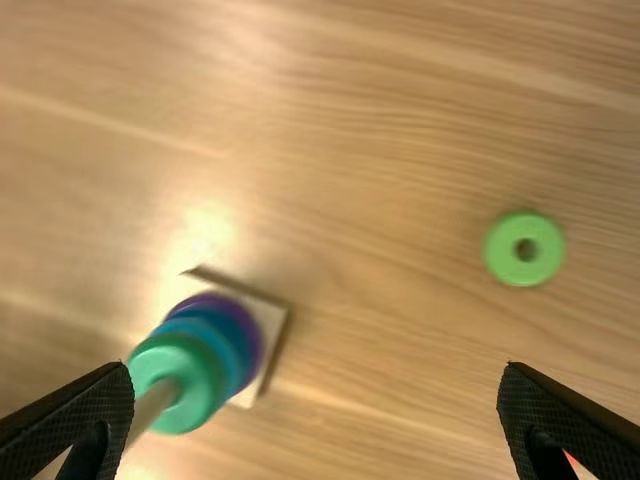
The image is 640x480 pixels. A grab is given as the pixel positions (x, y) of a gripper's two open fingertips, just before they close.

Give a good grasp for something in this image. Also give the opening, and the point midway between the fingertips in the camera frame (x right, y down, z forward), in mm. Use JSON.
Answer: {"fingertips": [[500, 294], [531, 200]], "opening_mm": 71, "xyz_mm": [146, 5, 279]}

